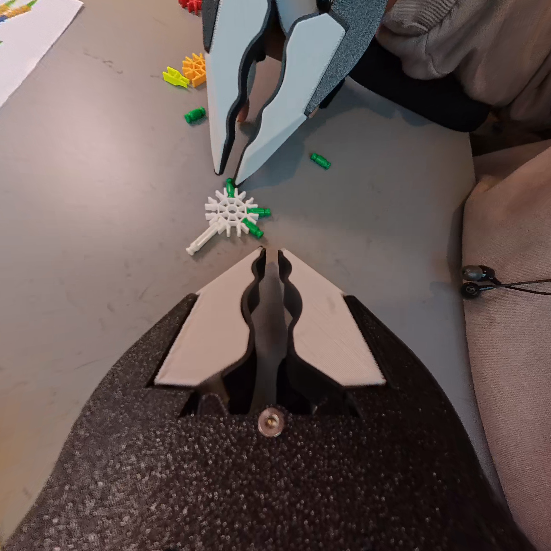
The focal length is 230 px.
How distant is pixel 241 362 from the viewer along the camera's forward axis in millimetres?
69

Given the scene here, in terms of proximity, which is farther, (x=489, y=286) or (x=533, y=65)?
(x=533, y=65)

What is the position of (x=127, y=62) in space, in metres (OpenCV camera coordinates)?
(-0.123, -0.177, 0.192)

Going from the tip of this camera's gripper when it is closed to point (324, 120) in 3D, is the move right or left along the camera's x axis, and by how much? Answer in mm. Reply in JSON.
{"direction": "right", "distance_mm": 46}

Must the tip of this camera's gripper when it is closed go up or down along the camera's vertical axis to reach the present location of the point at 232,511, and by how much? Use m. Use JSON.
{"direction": "down", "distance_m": 0.055}

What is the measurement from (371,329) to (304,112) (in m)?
0.132

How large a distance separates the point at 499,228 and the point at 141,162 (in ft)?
0.891

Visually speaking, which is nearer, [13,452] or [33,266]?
[13,452]

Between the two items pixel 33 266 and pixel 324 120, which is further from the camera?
pixel 324 120

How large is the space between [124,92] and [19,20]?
0.328ft

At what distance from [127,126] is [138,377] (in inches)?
7.65

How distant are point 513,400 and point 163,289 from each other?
23.4 centimetres

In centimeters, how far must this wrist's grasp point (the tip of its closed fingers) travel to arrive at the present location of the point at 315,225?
5.1

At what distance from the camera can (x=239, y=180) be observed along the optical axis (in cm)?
16.8

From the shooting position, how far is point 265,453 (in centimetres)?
4.7

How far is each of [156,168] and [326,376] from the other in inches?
7.14

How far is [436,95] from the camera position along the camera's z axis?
0.236m

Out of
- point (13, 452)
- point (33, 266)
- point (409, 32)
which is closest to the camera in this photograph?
point (13, 452)

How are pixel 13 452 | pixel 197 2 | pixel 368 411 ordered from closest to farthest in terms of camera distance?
pixel 368 411, pixel 13 452, pixel 197 2

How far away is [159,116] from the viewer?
0.184 metres

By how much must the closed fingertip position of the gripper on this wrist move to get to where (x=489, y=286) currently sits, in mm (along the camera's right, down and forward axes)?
(152, 22, 11)

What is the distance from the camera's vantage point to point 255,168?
16.3cm

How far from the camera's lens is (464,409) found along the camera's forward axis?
16.2 centimetres

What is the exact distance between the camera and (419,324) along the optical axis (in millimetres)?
176

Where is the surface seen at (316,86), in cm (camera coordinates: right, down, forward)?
(2.4, -10.8, 13.2)

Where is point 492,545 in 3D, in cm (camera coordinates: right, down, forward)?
(3.5, 4.4, 3.7)

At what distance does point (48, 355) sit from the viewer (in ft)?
0.410
